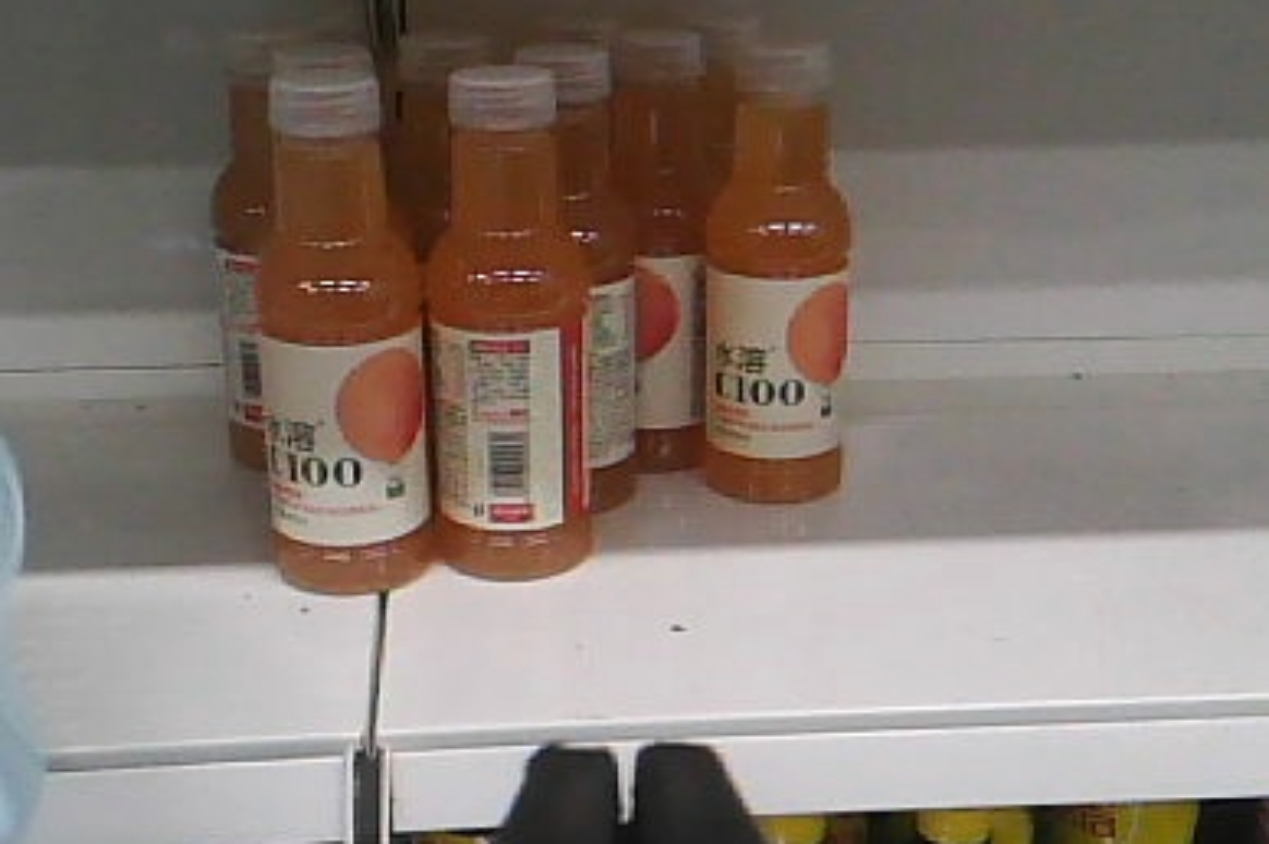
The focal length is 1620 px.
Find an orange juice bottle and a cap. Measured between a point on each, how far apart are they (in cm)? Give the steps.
Orange juice bottle: at (776, 224), depth ~ 68.7 cm
Cap: at (502, 99), depth ~ 59.6 cm
Offset across the image ~ 11.4 cm
Depth offset = 68.7 - 59.6 = 9.1 cm
Straight-line distance = sqrt(offset across the image**2 + depth offset**2) = sqrt(11.4**2 + 9.1**2) = 14.6 cm
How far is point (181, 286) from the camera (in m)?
0.829
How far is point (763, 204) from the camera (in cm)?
68.8
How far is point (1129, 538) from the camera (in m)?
0.694
